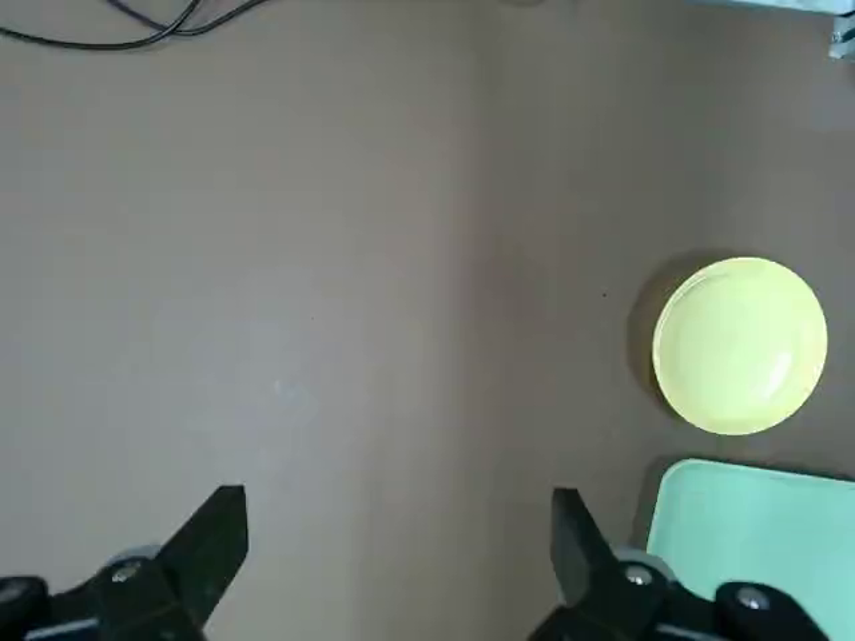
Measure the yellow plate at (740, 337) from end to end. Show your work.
Real size ≈ 18.5 cm
Opposite edges: (739, 258), (739, 434)
Size in the image = 434 - 258 = 176 px
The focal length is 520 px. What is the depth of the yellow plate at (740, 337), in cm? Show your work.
Depth = focal length × real size / size in the image = 520 × 18.5 / 176 = 54.7 cm
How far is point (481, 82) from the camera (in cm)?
51.0
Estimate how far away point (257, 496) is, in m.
0.542
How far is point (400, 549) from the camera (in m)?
0.554
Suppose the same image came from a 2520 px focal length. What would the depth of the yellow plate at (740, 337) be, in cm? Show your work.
Depth = focal length × real size / size in the image = 2520 × 18.5 / 176 = 264.9 cm
